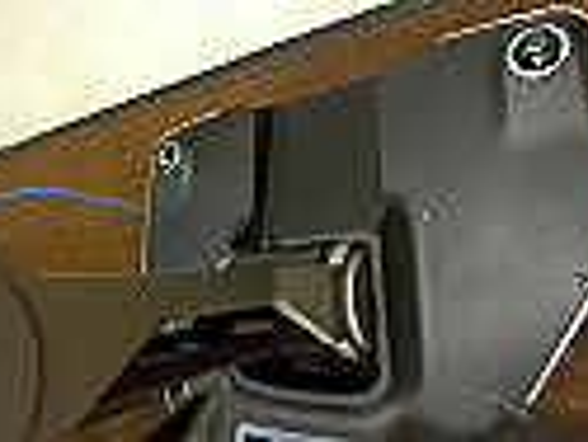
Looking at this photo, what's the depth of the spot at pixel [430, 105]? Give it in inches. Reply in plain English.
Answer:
The spot at pixel [430, 105] has a depth from the camera of 19.0 inches.
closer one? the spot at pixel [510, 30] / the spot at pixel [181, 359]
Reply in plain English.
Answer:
Looking at the spot at pixel [510, 30] and the spot at pixel [181, 359], the camera sits closer to the spot at pixel [181, 359].
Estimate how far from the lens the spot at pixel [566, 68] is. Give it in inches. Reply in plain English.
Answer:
The spot at pixel [566, 68] has a depth from the camera of 16.4 inches.
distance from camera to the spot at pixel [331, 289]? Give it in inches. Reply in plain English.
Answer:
The spot at pixel [331, 289] lies at roughly 16.1 inches from the camera.
